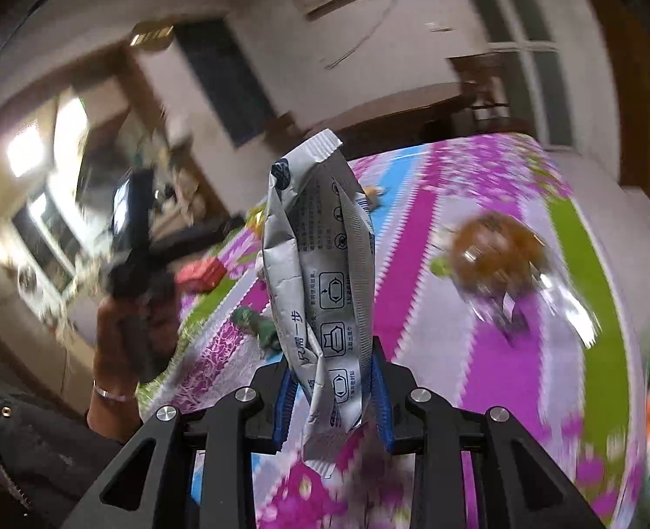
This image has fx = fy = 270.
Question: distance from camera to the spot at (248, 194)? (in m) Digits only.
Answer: 1.90

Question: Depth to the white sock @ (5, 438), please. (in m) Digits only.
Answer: not in frame

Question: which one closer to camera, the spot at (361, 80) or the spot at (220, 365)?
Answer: spot at (220, 365)

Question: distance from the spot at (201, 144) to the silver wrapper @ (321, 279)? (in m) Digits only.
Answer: 1.86

